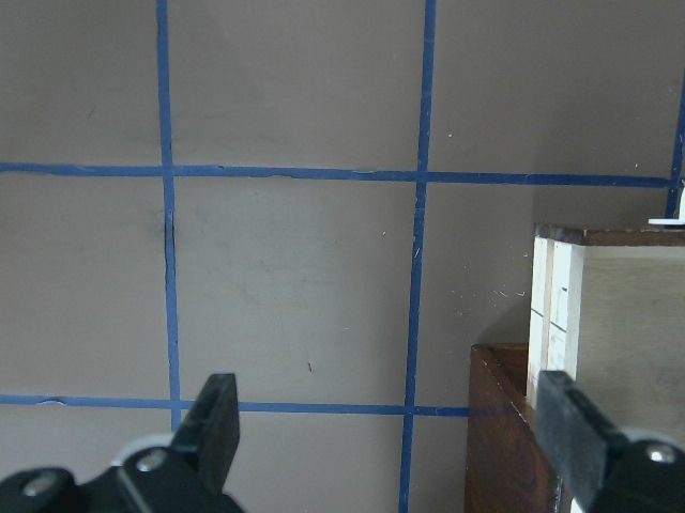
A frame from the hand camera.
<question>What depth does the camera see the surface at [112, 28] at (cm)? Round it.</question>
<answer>Approximately 44 centimetres</answer>
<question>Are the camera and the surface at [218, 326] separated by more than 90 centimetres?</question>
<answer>Nope</answer>
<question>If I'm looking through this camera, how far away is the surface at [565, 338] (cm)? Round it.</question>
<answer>Approximately 32 centimetres</answer>
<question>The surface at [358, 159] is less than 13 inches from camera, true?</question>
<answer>Nope</answer>
